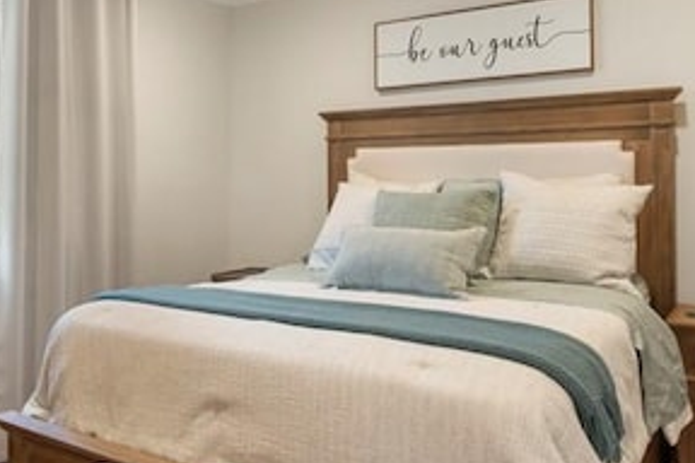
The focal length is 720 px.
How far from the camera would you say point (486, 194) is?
322 centimetres

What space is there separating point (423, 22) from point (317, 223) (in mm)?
1270

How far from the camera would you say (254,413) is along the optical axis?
6.18 ft

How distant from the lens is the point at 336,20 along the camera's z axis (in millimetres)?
4182

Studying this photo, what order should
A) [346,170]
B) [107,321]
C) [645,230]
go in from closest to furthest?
[107,321], [645,230], [346,170]

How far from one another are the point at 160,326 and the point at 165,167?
2.06m

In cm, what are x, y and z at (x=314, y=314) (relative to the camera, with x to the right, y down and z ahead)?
(-11, 24, 215)

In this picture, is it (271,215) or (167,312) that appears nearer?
(167,312)

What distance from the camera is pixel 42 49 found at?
3.12 metres

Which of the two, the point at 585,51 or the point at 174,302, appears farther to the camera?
the point at 585,51

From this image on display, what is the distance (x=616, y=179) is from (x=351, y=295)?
1.39 metres

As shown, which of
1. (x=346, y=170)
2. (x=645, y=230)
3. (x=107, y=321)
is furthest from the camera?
(x=346, y=170)

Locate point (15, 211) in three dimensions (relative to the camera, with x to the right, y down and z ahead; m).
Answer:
(-1.49, -0.09, 3.00)

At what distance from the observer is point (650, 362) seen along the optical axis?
2.55 metres

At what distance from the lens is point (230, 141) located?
14.9 feet

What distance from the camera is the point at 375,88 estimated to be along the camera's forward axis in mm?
4087

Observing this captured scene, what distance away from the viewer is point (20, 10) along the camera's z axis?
298cm

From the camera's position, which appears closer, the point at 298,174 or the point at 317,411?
the point at 317,411

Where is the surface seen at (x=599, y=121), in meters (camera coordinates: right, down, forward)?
(1.11, -0.51, 3.51)

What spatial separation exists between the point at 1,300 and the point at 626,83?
301 centimetres

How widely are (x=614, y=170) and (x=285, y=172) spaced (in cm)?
181

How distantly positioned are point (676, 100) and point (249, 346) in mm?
2417

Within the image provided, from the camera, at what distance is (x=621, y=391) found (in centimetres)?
218
